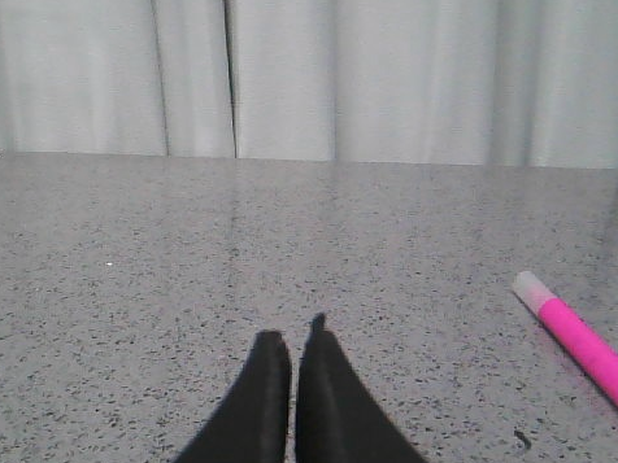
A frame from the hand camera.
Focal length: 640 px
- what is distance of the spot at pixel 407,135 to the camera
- about 66.8 cm
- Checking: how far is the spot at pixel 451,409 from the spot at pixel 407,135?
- about 42.4 cm
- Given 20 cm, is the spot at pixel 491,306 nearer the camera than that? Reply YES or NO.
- NO
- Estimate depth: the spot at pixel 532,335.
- about 34.5 cm
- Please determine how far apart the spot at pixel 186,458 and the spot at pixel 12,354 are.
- about 27.8 cm
